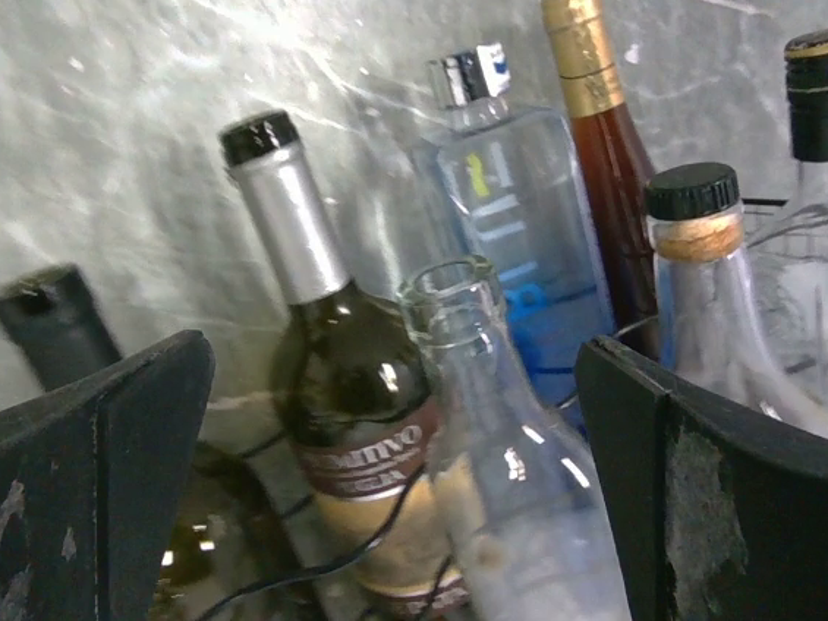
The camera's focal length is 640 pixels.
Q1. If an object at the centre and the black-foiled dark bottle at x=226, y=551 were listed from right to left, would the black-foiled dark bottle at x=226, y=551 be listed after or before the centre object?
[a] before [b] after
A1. b

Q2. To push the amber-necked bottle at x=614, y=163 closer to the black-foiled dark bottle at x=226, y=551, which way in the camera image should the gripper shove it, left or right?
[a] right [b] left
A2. b

